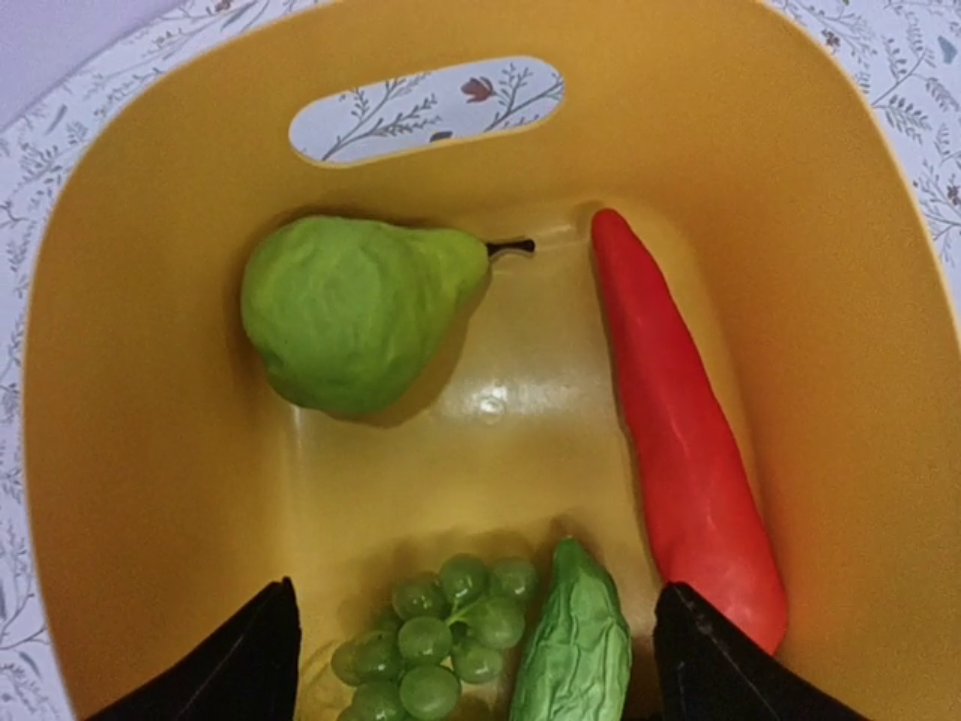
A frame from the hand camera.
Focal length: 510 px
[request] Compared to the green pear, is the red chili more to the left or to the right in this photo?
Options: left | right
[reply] right
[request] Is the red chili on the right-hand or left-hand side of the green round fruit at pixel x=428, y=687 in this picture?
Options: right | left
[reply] right
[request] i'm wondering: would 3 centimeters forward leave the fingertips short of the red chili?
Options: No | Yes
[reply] Yes
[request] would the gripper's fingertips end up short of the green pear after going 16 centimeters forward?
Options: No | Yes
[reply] No
